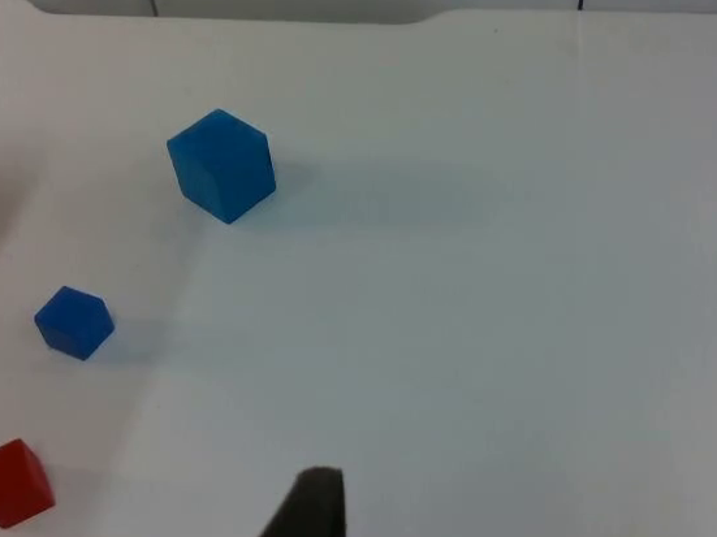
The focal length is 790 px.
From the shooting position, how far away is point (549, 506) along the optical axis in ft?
1.332

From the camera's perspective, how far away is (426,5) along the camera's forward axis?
746 millimetres

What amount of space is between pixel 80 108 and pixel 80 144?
0.155 feet

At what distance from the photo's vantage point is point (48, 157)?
0.621 metres

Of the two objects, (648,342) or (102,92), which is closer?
(648,342)

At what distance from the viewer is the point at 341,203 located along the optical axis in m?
0.572

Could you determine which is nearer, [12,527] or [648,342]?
[12,527]

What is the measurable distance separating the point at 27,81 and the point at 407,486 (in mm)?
494

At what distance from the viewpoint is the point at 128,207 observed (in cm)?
58.0

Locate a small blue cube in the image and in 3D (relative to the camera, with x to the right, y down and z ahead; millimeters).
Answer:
(74,321), at (-168, 32, 477)

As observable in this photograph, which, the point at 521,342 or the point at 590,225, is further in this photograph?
the point at 590,225

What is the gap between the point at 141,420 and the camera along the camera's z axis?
456 millimetres

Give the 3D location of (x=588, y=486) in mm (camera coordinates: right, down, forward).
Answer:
(121, 115, 412)

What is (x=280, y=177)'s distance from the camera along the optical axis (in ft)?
1.950

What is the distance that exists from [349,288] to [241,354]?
3.28 inches

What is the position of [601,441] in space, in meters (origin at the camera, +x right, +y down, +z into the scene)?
(0.133, 0.095, 0.430)

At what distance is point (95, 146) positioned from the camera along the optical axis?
2.062 ft

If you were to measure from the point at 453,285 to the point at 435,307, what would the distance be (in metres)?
0.022

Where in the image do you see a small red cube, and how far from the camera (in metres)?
(13, 484), 0.404 metres
